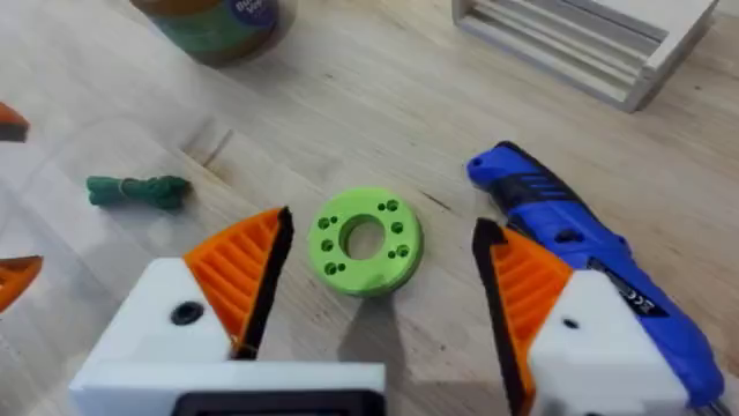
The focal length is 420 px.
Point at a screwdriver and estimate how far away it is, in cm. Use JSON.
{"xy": [589, 250], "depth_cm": 27.1}
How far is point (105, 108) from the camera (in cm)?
47.1
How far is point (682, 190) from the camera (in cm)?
31.2
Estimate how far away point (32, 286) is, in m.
0.400
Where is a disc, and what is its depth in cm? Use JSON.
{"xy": [364, 242], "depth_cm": 34.6}
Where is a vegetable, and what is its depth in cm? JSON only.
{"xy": [137, 190], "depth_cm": 38.6}
